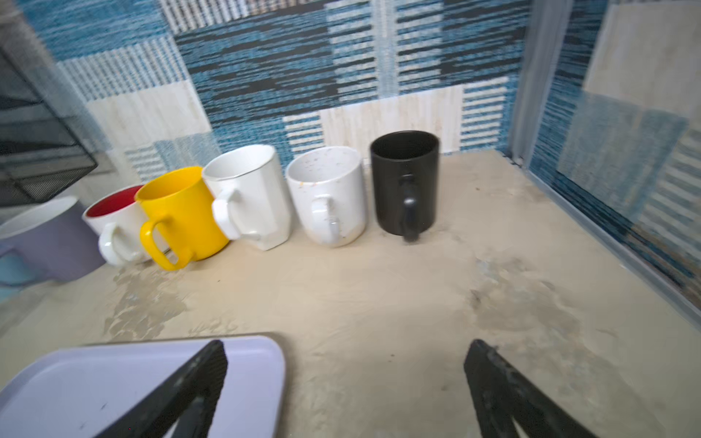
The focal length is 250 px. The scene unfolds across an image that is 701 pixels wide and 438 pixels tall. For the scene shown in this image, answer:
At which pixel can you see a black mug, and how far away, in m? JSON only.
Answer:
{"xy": [403, 181], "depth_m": 0.256}

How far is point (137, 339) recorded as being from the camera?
25.6cm

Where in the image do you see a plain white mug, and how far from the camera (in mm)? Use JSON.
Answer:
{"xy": [250, 189], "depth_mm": 264}

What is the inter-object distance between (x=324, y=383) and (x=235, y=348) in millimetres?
89

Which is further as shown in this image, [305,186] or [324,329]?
[305,186]

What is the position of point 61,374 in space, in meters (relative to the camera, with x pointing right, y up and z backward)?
(-0.274, -0.143, -0.236)

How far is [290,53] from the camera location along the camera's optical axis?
1.331ft

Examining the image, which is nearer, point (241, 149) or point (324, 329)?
point (324, 329)

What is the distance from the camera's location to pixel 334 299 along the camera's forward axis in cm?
25.3

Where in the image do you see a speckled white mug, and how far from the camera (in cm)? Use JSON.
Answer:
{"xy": [326, 193], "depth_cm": 25.2}

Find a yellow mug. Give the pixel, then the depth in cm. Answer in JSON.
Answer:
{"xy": [182, 212], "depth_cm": 28.8}

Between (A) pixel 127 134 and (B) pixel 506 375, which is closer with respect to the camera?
(B) pixel 506 375

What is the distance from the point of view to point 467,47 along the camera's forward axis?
392 mm

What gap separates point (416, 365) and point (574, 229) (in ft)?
0.76

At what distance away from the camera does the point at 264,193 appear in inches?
10.84

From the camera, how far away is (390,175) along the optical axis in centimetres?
26.1

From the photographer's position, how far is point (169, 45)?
0.40 m

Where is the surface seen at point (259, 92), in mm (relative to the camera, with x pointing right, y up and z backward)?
(-153, 205, -437)

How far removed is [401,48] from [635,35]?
0.27m

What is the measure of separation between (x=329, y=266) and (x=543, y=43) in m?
0.43

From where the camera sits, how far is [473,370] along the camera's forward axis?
90 millimetres
